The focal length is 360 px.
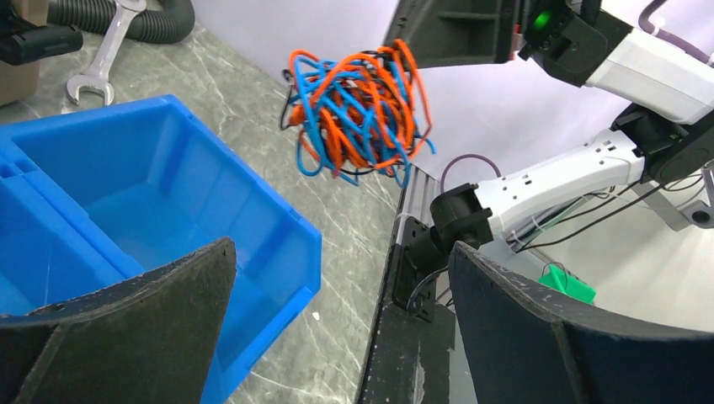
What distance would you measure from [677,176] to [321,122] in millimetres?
494

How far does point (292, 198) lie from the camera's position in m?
0.525

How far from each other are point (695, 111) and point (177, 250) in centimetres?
56.4

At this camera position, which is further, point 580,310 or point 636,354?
point 580,310

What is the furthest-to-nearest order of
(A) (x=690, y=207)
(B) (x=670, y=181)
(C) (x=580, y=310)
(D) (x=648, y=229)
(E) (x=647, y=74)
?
(D) (x=648, y=229) → (A) (x=690, y=207) → (B) (x=670, y=181) → (E) (x=647, y=74) → (C) (x=580, y=310)

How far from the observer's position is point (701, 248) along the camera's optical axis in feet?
3.130

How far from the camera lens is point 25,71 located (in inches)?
13.98

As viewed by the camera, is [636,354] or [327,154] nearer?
[636,354]

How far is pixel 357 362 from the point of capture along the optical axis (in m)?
0.412

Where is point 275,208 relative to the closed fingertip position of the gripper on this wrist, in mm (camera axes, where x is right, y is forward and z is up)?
(-70, 196, 14)

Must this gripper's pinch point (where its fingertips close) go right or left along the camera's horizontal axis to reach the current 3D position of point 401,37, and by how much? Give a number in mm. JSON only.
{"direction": "right", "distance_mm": 26}

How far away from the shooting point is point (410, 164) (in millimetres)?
811

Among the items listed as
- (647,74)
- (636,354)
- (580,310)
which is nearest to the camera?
(636,354)

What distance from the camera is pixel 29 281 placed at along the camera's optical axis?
26.7 cm

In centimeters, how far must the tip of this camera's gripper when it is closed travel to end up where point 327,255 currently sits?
34.8

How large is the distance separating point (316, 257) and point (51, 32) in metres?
0.270

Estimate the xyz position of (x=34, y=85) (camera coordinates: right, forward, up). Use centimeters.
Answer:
(-33.6, 37.5, 12.4)

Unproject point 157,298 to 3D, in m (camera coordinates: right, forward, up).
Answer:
(-0.050, 0.091, -0.024)

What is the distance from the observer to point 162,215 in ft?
1.277

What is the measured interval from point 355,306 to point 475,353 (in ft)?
1.177

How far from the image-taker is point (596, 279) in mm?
1062

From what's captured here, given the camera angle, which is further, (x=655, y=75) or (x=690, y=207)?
(x=690, y=207)

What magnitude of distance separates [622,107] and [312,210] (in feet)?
1.926

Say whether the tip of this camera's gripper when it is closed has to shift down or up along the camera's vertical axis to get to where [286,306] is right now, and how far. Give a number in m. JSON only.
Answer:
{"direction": "down", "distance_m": 0.078}

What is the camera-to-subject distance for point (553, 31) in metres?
0.280

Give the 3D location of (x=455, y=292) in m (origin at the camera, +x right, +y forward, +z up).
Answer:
(0.037, 0.136, -0.033)

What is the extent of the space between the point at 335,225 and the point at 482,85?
0.397 metres
